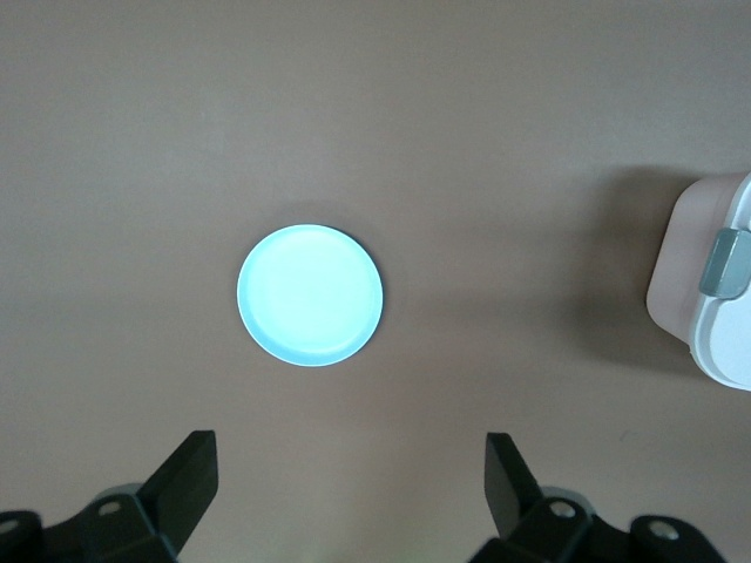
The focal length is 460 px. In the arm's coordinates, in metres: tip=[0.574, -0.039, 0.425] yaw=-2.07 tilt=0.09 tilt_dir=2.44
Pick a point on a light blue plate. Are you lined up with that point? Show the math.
Light blue plate: at (309, 284)
Going straight down, the gripper lands at: (376, 278)
Offset right in the picture: about -0.088 m
Offset up in the picture: about -0.007 m
Picture right, in the arm's axes = (cos(yaw), sin(yaw)) = (cos(-2.07), sin(-2.07)) = (-0.479, -0.878)
Picture up, in the arm's axes = (-sin(yaw), cos(yaw)) = (0.878, -0.479)
Move = offset right * picture right + offset up * picture up = -0.088 * (-0.479, -0.878) + (-0.007) * (0.878, -0.479) = (0.036, 0.081) m
Target = tip + move = (0.574, -0.039) + (0.036, 0.081) = (0.610, 0.042) m
Length of the move = sqrt(0.036^2 + 0.081^2) = 0.089 m
Lined up (within 0.02 m)? 0.089 >= 0.02, so no
